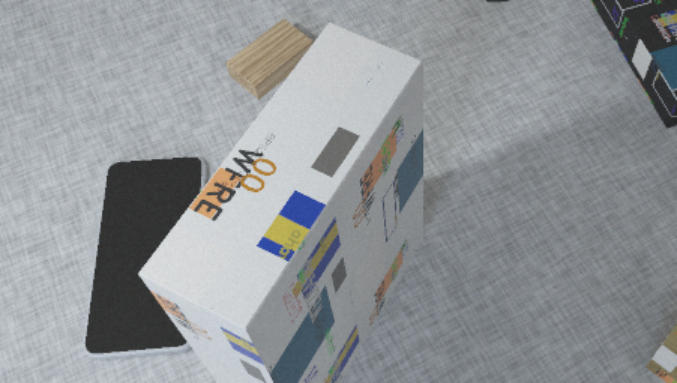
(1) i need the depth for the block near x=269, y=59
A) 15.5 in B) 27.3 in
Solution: B) 27.3 in
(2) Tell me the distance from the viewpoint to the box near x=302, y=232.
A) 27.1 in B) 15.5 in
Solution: B) 15.5 in
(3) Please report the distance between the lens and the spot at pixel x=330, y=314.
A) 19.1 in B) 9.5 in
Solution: A) 19.1 in
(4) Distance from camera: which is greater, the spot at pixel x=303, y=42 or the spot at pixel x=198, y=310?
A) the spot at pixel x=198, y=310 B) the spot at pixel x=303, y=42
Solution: B) the spot at pixel x=303, y=42
